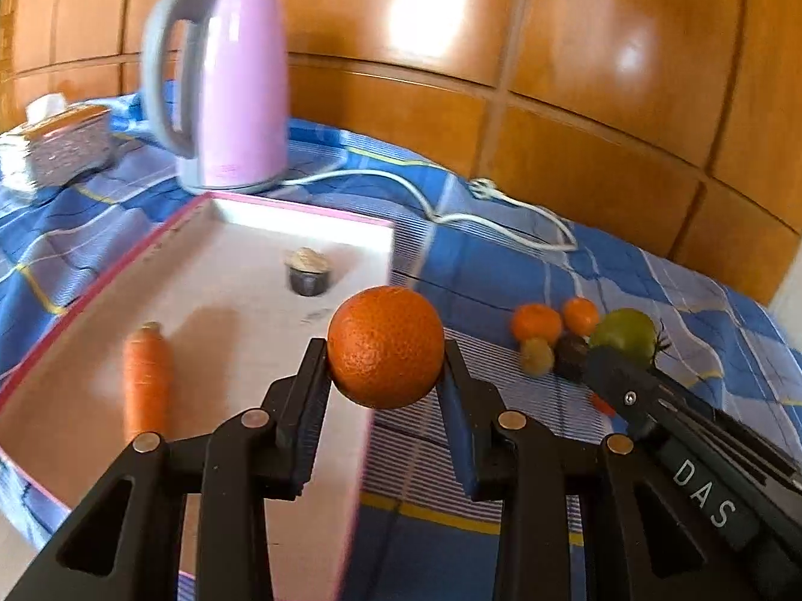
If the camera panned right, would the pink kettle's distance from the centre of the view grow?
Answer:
Yes.
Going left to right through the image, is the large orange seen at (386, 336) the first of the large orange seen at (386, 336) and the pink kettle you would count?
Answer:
No.
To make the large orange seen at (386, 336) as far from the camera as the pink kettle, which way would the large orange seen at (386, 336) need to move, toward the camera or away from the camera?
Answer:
Away from the camera.
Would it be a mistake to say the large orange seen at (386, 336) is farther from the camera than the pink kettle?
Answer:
Yes.
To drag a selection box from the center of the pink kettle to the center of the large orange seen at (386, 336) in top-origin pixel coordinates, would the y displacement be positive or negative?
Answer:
Positive.
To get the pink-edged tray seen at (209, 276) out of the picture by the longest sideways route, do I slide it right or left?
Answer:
Right.
